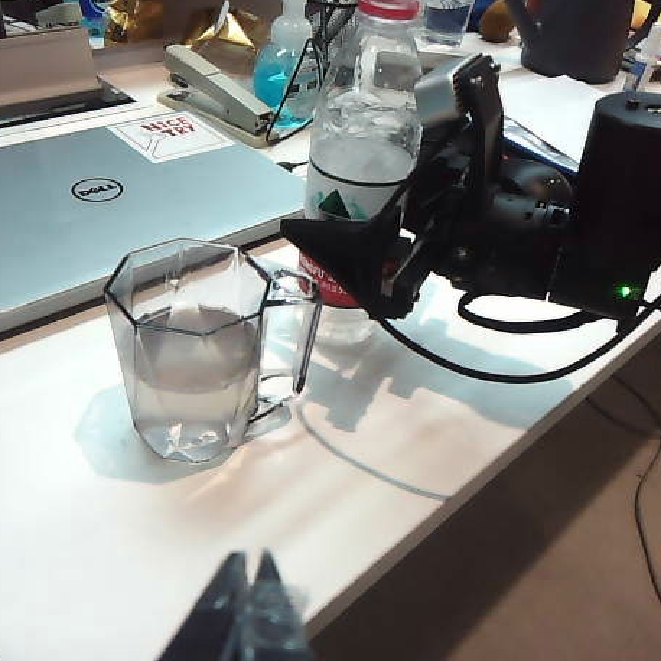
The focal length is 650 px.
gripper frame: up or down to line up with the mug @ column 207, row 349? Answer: down
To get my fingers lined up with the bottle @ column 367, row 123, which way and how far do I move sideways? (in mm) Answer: right: 35 mm
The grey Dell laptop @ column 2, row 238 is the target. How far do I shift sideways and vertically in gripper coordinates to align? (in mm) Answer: left: 217 mm, down: 100 mm
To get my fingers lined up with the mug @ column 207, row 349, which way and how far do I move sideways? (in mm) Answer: left: 42 mm
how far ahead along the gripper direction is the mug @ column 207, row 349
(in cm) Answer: 19.2 cm
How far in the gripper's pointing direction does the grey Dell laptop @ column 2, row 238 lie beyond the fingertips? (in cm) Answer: 37.1 cm
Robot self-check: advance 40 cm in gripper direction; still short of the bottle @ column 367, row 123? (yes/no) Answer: no
